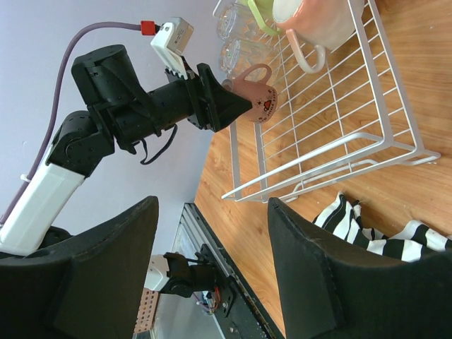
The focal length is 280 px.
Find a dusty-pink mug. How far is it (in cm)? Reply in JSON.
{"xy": [263, 95], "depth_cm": 46.3}
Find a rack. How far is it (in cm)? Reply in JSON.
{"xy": [342, 123], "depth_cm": 41.9}
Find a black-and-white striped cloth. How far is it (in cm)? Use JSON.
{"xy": [418, 240], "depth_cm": 29.9}
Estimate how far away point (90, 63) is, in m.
0.319
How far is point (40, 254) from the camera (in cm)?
7.5
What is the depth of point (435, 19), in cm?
32.3
